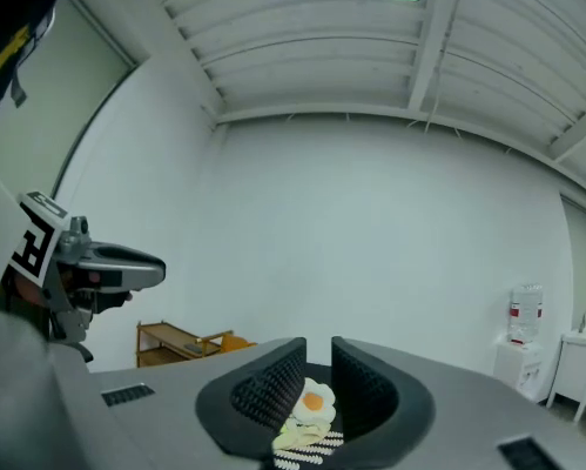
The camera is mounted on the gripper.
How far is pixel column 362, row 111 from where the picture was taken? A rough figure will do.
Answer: Approx. 154 cm
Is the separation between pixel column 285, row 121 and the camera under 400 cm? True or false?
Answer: True
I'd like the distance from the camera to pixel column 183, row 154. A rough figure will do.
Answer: Approx. 167 cm
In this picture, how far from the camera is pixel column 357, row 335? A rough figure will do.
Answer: Approx. 107 cm
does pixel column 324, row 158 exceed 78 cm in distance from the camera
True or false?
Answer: True
